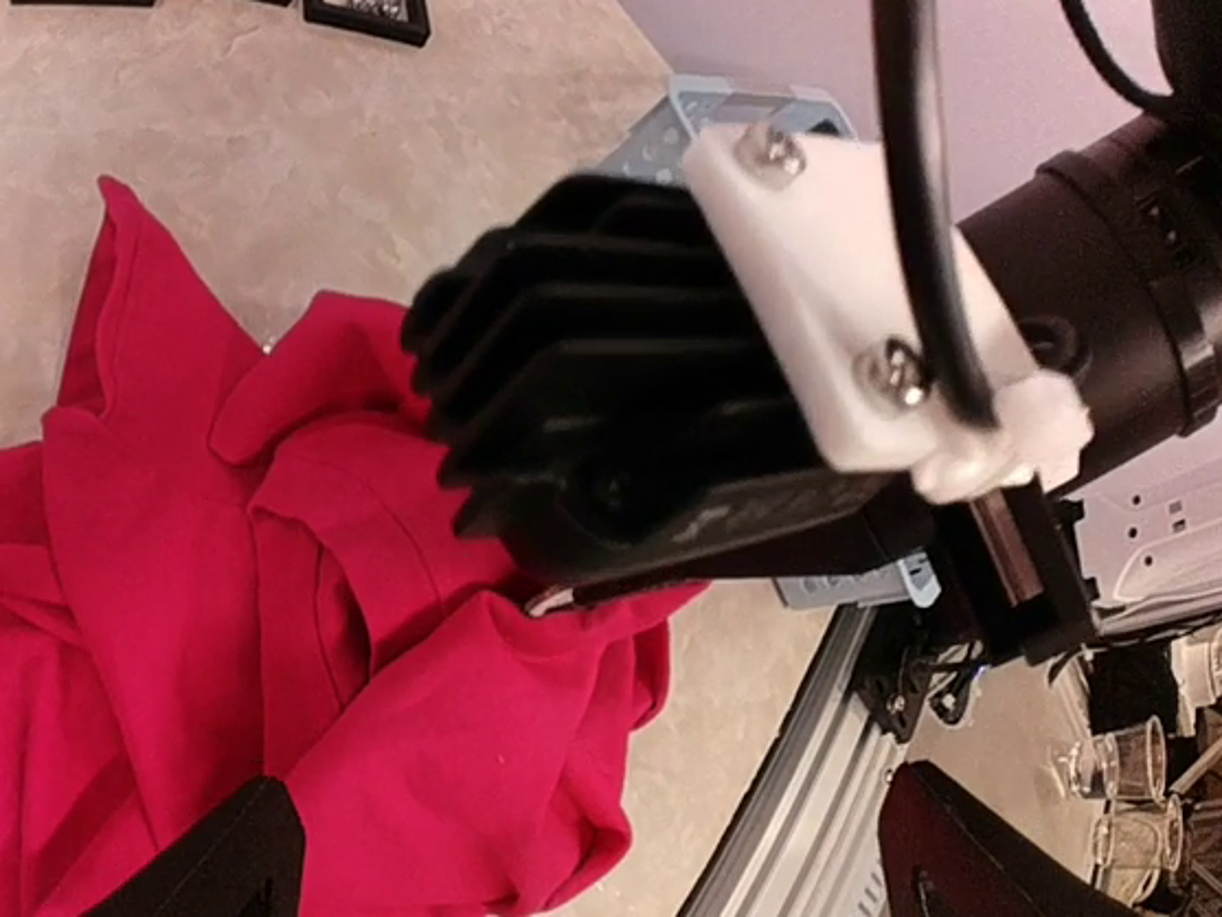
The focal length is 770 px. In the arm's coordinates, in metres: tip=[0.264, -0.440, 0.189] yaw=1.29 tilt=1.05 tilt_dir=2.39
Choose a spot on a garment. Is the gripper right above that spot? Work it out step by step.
Garment: pixel (165, 604)
Spot straight below the gripper: (320, 785)
Error right in the picture ≈ -0.036 m
Error up in the picture ≈ 0.045 m
Picture right, in the arm's axes = (cos(yaw), sin(yaw)) = (cos(1.29), sin(1.29)) = (0.277, 0.961)
Picture up, in the arm's axes = (-sin(yaw), cos(yaw)) = (-0.961, 0.277)
Move = error right · picture right + error up · picture up = -0.036 · (0.277, 0.961) + 0.045 · (-0.961, 0.277) = (-0.053, -0.022) m
New position = tip + move = (0.264, -0.440) + (-0.053, -0.022) = (0.211, -0.462) m
Distance to move = √((-0.053)² + (-0.022)²) = 0.057 m
Lined up (within 0.02 m)? 0.057 ≥ 0.02, so no
